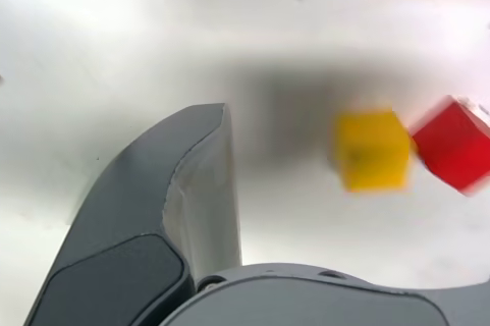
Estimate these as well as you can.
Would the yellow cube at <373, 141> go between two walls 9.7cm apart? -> yes
